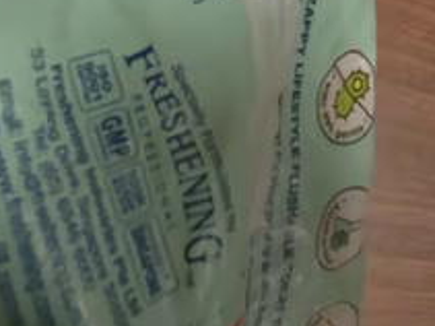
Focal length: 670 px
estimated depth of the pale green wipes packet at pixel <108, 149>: 7 centimeters
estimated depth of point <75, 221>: 7 centimeters
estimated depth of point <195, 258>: 8 centimeters
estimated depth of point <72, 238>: 7 centimeters
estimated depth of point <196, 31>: 8 centimeters
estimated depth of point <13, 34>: 7 centimeters
